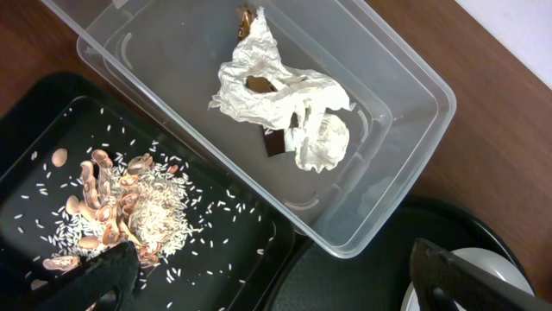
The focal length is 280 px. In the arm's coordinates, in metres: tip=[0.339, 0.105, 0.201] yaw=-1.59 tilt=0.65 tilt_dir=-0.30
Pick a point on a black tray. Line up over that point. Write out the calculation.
Black tray: pixel (54, 121)
Spot straight below the gripper: (234, 218)
Gap right in the image ~ -0.179 m
Gap up in the image ~ 0.093 m
Image right, in the arm's axes = (cos(yaw), sin(yaw)) = (cos(-1.59), sin(-1.59)) = (-0.019, -1.000)
Image up, in the arm's axes = (-sin(yaw), cos(yaw)) = (1.000, -0.019)
Move = gap right * image right + gap up * image up = -0.179 * (-0.019, -1.000) + 0.093 * (1.000, -0.019) = (0.096, 0.177) m
Target = tip + move = (0.339, 0.105) + (0.096, 0.177) = (0.435, 0.282) m
Length of the move = sqrt(0.096**2 + 0.177**2) = 0.201 m
Lined up before moving (within 0.02 m)? 0.201 >= 0.02, so no
